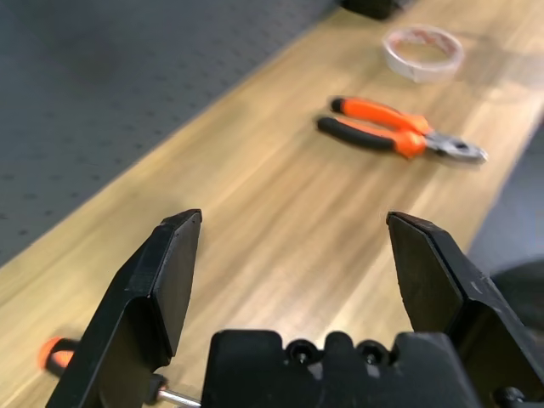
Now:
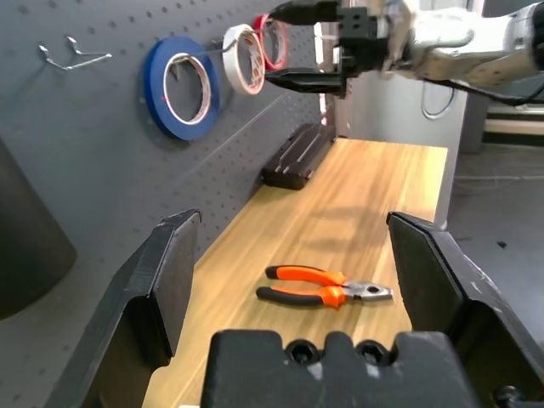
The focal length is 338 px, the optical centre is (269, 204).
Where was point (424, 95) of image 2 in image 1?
out of view
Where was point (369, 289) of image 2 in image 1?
[457, 145]
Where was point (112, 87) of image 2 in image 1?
out of view
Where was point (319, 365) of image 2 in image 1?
on the gripper
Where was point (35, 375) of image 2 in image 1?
[61, 145]
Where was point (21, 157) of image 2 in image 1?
out of view
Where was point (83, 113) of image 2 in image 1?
out of view
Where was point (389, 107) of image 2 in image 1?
out of view
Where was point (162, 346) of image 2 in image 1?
on the gripper
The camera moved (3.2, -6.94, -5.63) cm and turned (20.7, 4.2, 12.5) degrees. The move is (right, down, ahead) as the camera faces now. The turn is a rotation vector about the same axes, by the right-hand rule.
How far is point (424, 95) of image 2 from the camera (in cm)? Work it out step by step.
Match in image 1: out of view, so can't triangulate
Estimated depth: about 90.5 cm
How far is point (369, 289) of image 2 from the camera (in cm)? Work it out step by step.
Match in image 1: (457, 145)
Lens distortion: small
Without the rotation = (457, 145) rotated by (-20.7, -4.2, -12.5) degrees = (420, 232)
Disparity in y = 232 - 289 = -57 px
Pixels from centre = 232 - 204 = 28 px
Depth = (focal length * move down - pixels from centre * move ahead) / disparity = (338 * (-6.94) - 28 * (-5.63)) / (-57) = (-2345.72 - (-157.64)) / (-57) = -2188.08 / (-57) = 38.4 cm
